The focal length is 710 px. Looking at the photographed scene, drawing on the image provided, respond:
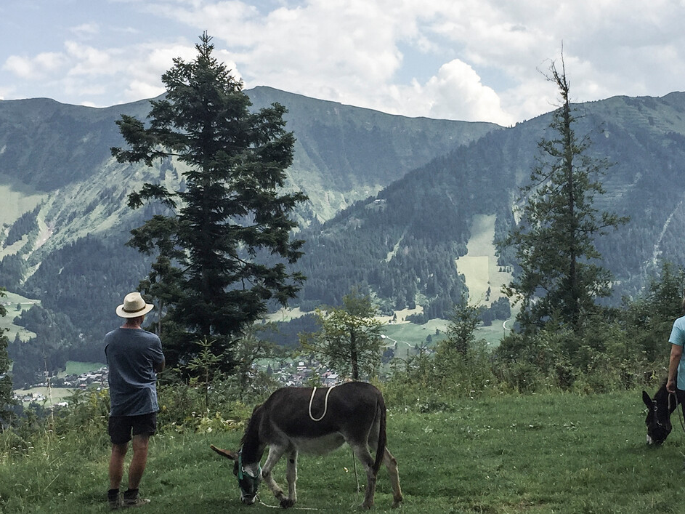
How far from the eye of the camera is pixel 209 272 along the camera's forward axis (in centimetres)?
2866

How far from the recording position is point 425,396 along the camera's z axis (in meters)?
17.4

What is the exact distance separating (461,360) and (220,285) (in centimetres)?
1194

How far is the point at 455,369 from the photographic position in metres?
19.7

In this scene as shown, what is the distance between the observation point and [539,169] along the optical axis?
3522 cm

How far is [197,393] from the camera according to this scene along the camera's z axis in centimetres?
1569

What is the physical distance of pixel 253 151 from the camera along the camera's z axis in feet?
96.6

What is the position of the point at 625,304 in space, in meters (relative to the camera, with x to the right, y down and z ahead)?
(15.13, 2.57, 36.84)

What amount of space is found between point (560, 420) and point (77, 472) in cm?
865

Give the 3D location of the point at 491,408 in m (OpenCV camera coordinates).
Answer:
(3.33, 3.37, 15.67)

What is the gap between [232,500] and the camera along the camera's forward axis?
30.2 ft

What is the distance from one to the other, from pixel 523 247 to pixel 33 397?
22806mm

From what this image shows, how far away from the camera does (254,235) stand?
1095 inches

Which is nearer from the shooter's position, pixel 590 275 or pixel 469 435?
pixel 469 435

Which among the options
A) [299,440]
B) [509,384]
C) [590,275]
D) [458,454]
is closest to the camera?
[299,440]

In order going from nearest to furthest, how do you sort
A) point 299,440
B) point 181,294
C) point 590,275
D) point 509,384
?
point 299,440, point 509,384, point 181,294, point 590,275

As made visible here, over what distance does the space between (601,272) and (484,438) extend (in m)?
25.2

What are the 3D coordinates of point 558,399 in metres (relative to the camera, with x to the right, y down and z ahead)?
(5.06, 3.33, 16.26)

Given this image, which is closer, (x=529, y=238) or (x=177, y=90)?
(x=177, y=90)

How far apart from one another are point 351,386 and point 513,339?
23969mm

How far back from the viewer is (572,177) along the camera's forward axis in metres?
34.6

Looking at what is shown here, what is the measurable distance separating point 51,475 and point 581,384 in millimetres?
12511

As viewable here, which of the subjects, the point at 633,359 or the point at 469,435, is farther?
the point at 633,359
